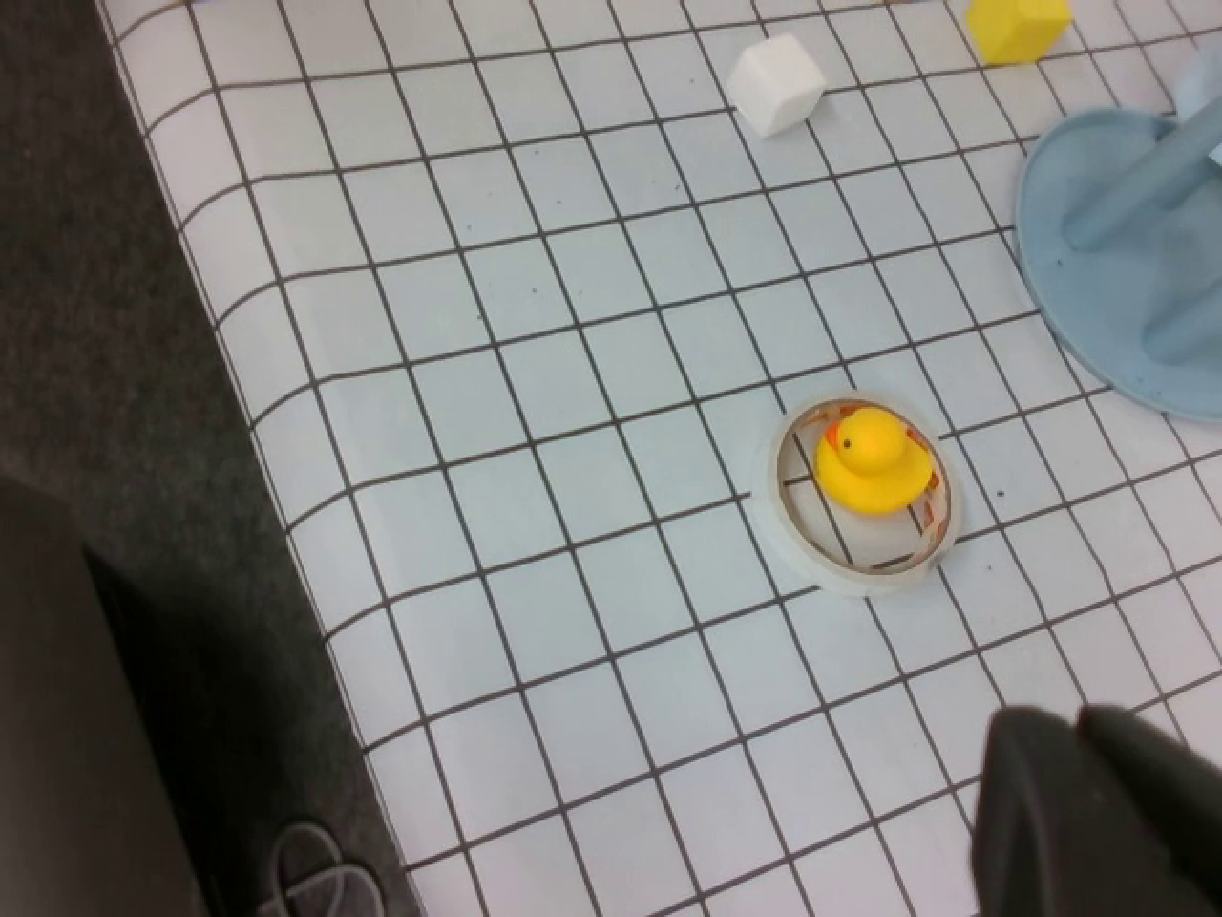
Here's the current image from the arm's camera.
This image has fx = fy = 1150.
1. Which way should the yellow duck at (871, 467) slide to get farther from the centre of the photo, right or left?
Right
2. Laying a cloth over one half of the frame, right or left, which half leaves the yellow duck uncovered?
Left
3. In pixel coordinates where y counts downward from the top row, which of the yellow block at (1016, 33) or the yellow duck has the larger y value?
The yellow duck
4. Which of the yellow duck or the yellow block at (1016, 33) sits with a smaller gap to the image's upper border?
The yellow block
